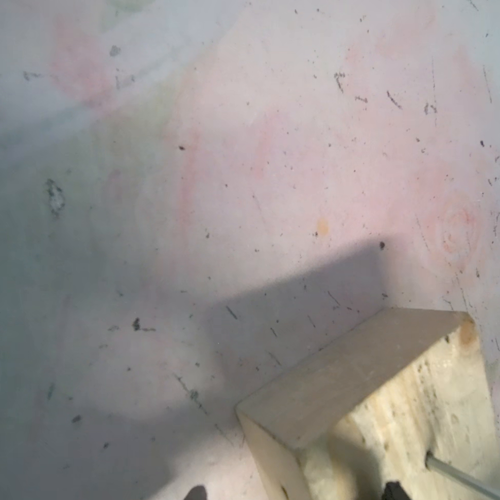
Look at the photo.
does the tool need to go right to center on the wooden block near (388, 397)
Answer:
Yes
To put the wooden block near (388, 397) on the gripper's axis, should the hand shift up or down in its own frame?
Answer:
Up
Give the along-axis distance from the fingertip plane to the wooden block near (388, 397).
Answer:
1.0 centimeters
